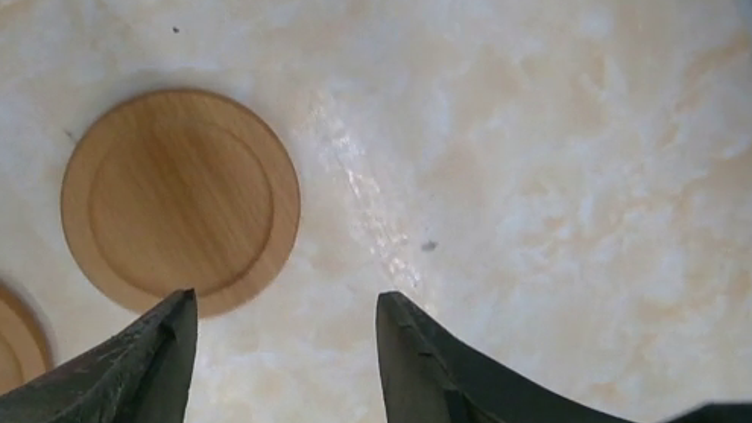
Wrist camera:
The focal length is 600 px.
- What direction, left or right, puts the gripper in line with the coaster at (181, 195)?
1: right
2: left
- 2
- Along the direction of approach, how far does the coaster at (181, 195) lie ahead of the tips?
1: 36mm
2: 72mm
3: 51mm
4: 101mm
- 2
